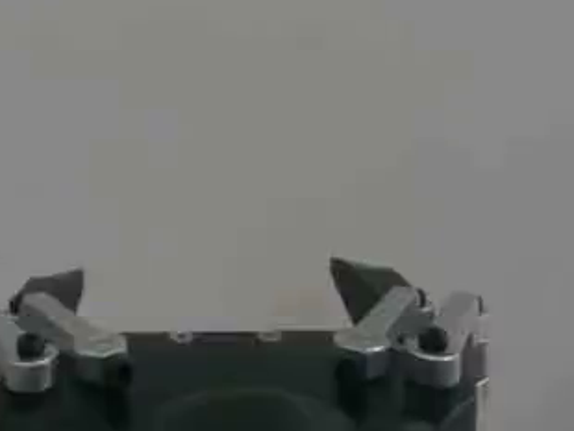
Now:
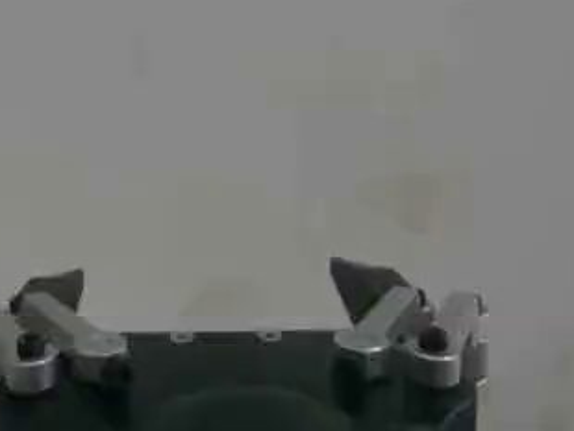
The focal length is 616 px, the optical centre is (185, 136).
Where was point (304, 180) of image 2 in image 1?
[196, 307]
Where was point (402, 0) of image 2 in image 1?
[290, 117]
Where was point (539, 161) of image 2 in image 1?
[437, 281]
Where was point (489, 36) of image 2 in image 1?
[378, 152]
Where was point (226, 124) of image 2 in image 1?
[112, 248]
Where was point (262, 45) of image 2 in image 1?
[147, 164]
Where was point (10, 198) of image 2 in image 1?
out of view
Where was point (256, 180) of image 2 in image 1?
[144, 308]
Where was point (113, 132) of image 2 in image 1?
out of view
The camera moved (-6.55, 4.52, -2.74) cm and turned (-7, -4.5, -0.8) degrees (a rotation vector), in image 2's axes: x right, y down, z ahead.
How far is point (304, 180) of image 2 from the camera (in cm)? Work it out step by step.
In image 1: (196, 307)
Lens distortion: small
Corrected for the turn = (196, 307) rotated by (7, 4.5, 0.8) degrees = (242, 229)
Shift in x = 242 - 304 = -62 px
Pixels from centre = 242 - 185 = 57 px
Depth = (focal length · move right - pixels from centre · move ahead) / shift = (616 · (-6.55) - 57 · (-2.74)) / (-62) = (-4034.8 - (-156.18)) / (-62) = -3878.62 / (-62) = 62.6 cm
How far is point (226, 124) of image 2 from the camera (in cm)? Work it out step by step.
In image 1: (112, 248)
Lens distortion: small
Corrected for the turn = (112, 248) rotated by (7, 4.5, 0.8) degrees = (160, 170)
Shift in x = 160 - 226 = -66 px
Pixels from centre = 160 - 185 = -25 px
Depth = (focal length · move right - pixels from centre · move ahead) / shift = (616 · (-6.55) - (-25) · (-2.74)) / (-66) = (-4034.8 - 68.5) / (-66) = -4103.3 / (-66) = 62.2 cm
